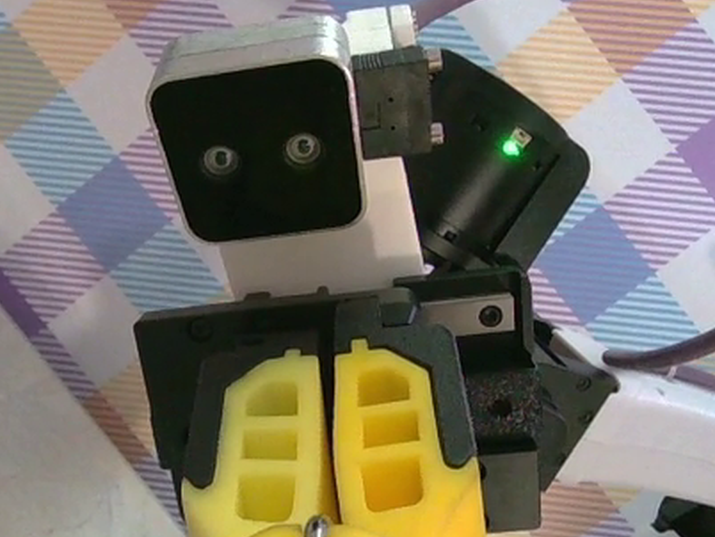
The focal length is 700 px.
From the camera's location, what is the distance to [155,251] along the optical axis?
723mm

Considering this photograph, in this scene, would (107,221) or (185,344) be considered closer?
(185,344)

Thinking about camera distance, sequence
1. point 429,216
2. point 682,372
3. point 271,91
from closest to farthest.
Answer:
point 271,91, point 429,216, point 682,372

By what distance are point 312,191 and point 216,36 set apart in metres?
0.038

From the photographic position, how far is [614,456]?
0.313m

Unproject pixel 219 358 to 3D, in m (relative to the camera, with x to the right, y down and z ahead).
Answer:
(-0.031, 0.020, 0.153)

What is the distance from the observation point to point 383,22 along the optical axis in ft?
0.570

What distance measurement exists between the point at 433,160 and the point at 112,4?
0.602 m

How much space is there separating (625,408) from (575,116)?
1.565 ft

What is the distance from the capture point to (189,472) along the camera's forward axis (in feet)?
0.410

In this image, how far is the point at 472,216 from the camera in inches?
9.40

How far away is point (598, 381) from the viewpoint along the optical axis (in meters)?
0.282

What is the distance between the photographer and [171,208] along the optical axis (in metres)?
0.721

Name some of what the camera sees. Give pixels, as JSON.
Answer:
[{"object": "thin metal key", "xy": [313, 534]}]

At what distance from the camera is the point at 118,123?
2.361ft

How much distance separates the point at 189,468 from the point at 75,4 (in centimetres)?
71.5

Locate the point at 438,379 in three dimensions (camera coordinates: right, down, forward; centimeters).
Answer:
(1.6, 2.2, 14.0)

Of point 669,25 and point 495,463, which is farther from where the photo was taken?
point 669,25
